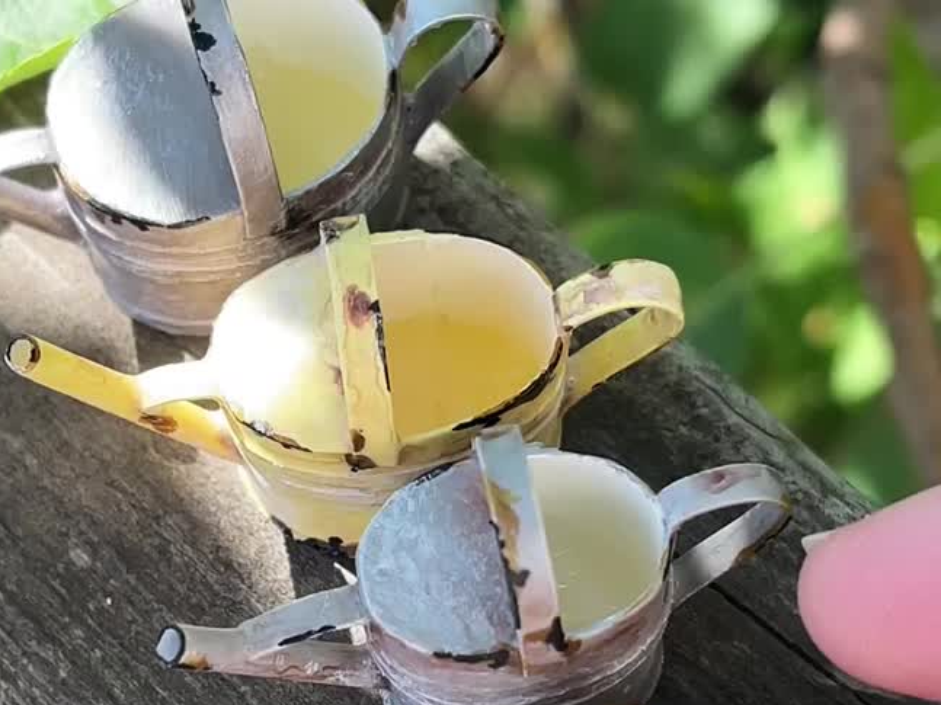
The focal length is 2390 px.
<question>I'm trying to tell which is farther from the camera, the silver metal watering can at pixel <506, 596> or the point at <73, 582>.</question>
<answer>the point at <73, 582></answer>
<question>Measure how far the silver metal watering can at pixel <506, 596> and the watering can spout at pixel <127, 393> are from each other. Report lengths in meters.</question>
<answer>around 0.035 metres</answer>
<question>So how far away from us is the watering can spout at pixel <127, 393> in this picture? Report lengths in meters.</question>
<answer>around 0.170 metres</answer>
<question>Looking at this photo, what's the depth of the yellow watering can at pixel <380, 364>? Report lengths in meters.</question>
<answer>around 0.156 metres</answer>
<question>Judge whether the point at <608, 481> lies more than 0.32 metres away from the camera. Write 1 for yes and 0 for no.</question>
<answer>0</answer>
